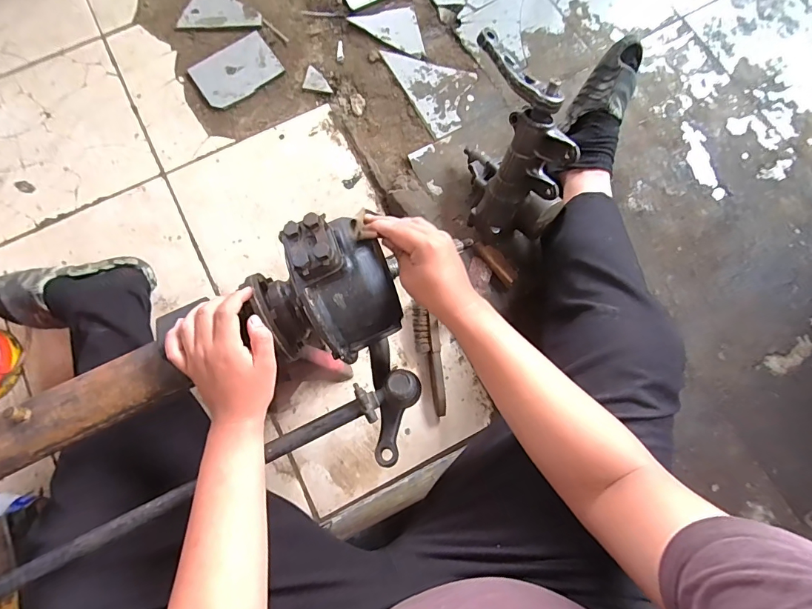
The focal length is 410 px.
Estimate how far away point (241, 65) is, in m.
0.954
